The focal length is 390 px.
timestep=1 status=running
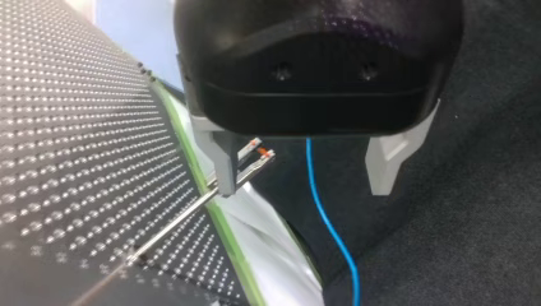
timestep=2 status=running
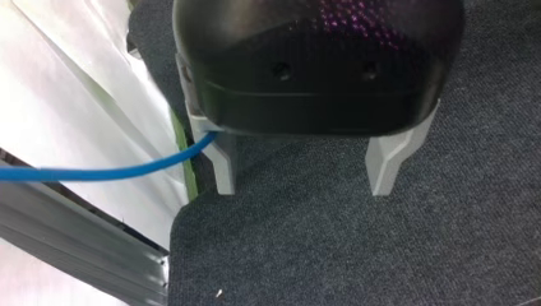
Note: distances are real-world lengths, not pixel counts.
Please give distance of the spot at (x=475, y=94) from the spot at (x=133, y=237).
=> 44.7cm
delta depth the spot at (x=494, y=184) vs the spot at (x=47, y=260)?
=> The spot at (x=494, y=184) sits 12.7cm further back.
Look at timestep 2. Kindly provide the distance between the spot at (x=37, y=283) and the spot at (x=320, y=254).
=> approx 28.6cm
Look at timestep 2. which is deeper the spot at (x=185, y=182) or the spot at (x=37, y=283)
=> The spot at (x=185, y=182) is deeper.
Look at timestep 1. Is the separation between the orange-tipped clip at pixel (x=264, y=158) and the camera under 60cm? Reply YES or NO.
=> YES
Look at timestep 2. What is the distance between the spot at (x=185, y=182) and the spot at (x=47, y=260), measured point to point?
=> My estimate is 39.5cm.
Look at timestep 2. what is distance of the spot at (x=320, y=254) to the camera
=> I'd estimate 45.6cm.
